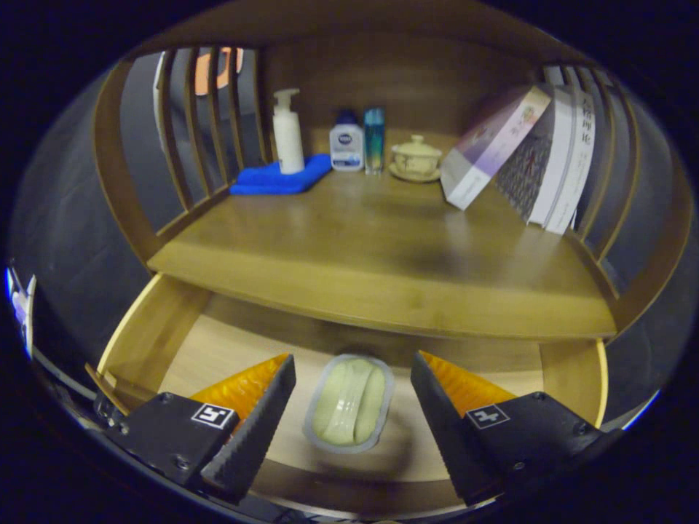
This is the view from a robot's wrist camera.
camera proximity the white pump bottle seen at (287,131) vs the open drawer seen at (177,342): the open drawer
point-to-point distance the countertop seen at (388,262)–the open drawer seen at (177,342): 12 in
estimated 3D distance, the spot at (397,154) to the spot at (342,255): 9 in
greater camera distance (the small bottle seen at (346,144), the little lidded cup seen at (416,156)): the small bottle
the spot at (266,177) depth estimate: 13 in
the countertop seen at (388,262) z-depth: 8 in
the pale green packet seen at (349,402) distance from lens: 8 in
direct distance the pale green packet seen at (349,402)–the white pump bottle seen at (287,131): 17 in
